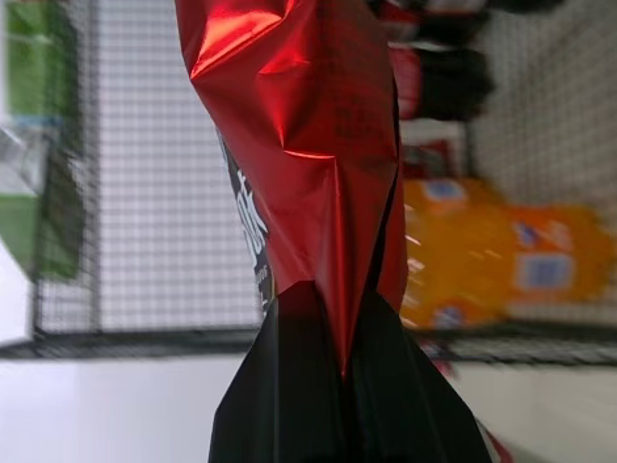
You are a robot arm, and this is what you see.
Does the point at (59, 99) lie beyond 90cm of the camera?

Nope.

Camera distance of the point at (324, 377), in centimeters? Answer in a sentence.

The estimated depth of the point at (324, 377) from the camera is 6.6cm.

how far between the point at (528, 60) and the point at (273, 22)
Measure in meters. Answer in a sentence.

The point at (273, 22) lies at a distance from the point at (528, 60) of about 0.362m.

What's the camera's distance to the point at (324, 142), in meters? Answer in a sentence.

Relative to the camera, the point at (324, 142) sits at a depth of 0.091m.

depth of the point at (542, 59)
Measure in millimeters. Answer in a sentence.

The distance from the camera to the point at (542, 59) is 390mm.

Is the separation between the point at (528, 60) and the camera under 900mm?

Yep.

